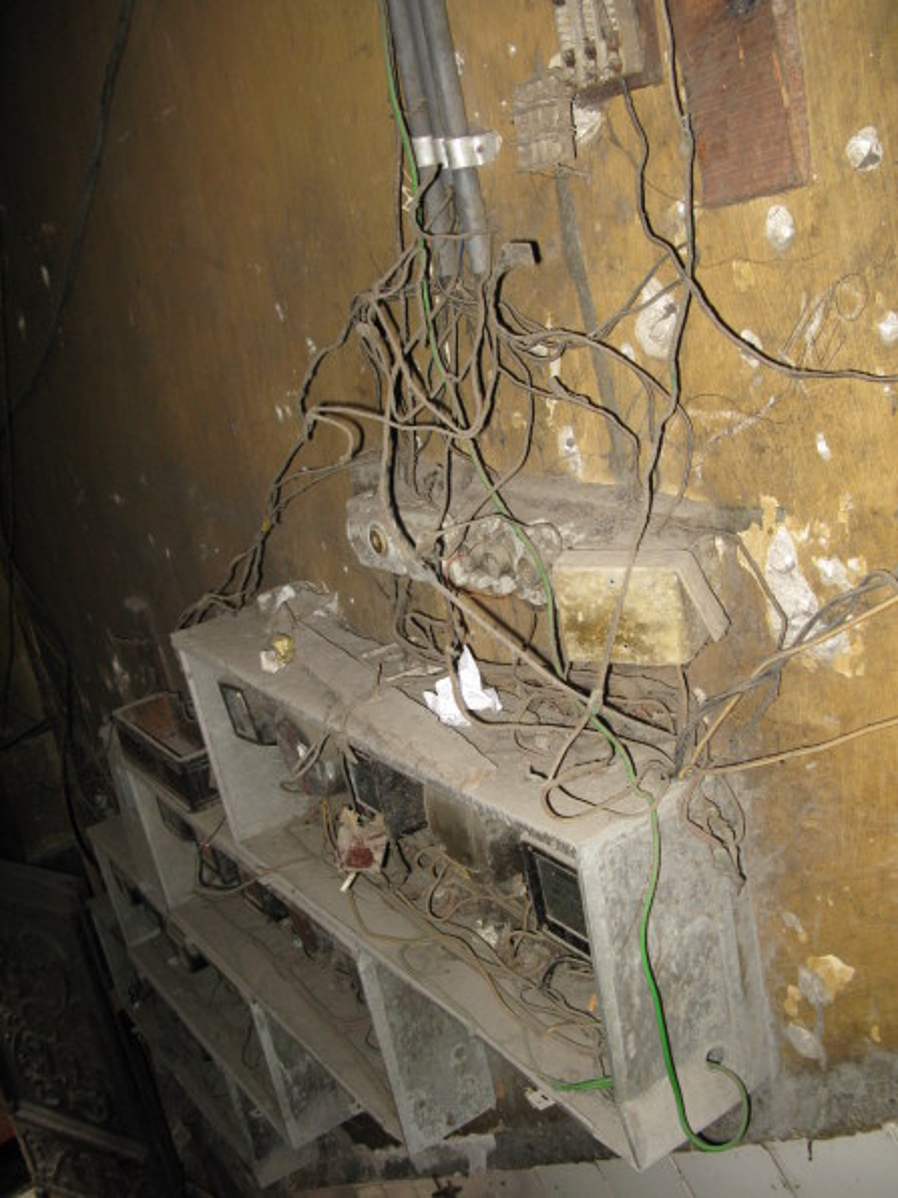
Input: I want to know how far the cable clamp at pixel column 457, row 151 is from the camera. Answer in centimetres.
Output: Depth: 192.1 cm.
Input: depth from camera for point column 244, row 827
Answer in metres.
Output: The camera is 2.637 m from point column 244, row 827.
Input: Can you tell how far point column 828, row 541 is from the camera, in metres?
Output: It's 1.693 m away.
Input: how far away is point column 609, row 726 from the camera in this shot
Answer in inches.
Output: Somewhere near 76.3 in.
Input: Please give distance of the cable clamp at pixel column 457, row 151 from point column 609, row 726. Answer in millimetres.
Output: I'd say 824 mm.
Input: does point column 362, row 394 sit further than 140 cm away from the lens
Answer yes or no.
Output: Yes
